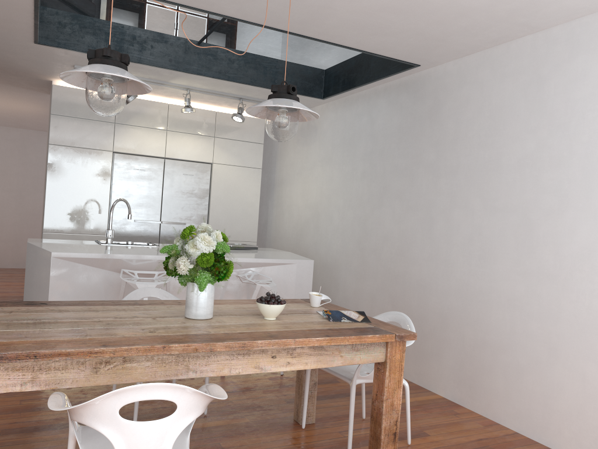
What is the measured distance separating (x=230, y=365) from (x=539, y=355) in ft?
6.66

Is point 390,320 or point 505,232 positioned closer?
point 390,320

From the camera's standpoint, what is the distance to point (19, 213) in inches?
367

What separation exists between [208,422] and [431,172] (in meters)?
2.44

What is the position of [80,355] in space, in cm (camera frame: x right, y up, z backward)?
(-74, -44, -175)

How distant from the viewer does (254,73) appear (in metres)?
5.06

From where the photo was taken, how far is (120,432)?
157cm

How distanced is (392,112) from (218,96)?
1974mm

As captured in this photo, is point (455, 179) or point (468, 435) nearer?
point (468, 435)

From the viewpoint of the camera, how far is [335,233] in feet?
17.4

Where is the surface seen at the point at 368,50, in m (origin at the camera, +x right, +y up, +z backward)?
(0.52, 1.28, -3.83)

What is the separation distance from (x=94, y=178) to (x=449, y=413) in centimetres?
422

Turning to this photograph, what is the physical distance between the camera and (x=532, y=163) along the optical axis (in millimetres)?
3239

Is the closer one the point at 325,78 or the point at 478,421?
the point at 478,421

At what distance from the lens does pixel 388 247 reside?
4.49m

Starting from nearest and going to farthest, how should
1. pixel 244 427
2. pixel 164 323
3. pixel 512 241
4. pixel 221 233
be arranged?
1. pixel 164 323
2. pixel 221 233
3. pixel 244 427
4. pixel 512 241

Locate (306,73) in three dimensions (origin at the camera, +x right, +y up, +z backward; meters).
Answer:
(0.08, 1.54, -5.31)

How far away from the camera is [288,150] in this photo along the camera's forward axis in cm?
640

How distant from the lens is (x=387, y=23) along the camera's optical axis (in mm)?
3286

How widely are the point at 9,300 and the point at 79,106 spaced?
2.63m

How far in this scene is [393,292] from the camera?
173 inches

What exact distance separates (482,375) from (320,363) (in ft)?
5.72

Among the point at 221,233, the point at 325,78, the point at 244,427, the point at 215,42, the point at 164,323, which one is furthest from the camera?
the point at 325,78
